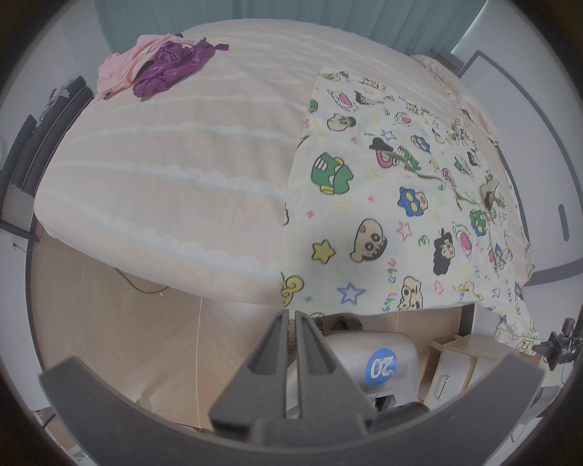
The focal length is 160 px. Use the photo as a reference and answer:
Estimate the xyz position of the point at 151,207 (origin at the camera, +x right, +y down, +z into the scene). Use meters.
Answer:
(-0.158, -0.030, 0.142)

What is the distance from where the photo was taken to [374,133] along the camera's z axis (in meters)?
0.194

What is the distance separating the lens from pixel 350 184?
0.164 m

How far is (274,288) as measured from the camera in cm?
14.6

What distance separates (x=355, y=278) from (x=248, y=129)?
0.217 metres

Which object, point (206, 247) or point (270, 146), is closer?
point (206, 247)

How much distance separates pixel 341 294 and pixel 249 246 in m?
0.102

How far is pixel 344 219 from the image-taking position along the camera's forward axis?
0.512 feet

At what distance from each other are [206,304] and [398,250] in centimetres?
60.4

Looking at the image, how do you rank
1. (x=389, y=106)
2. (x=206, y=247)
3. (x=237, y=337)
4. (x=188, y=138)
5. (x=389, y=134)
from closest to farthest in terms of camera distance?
1. (x=206, y=247)
2. (x=188, y=138)
3. (x=389, y=134)
4. (x=389, y=106)
5. (x=237, y=337)

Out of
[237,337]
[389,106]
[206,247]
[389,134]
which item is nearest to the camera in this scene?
[206,247]

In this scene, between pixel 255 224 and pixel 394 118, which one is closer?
pixel 255 224

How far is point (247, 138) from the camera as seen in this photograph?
6.79 inches

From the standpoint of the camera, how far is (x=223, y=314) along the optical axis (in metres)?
0.504

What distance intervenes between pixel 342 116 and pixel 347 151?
0.083m

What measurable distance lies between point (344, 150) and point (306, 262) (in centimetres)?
13.4

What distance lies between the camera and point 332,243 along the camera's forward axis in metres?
0.150

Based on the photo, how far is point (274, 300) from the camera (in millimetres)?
152

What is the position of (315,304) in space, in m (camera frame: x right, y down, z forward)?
(0.024, 0.070, 0.146)

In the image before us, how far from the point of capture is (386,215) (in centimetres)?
16.2

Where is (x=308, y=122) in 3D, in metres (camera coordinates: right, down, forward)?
(0.023, -0.149, 0.185)

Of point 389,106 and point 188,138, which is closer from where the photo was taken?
point 188,138

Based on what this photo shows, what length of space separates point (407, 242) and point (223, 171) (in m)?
0.224
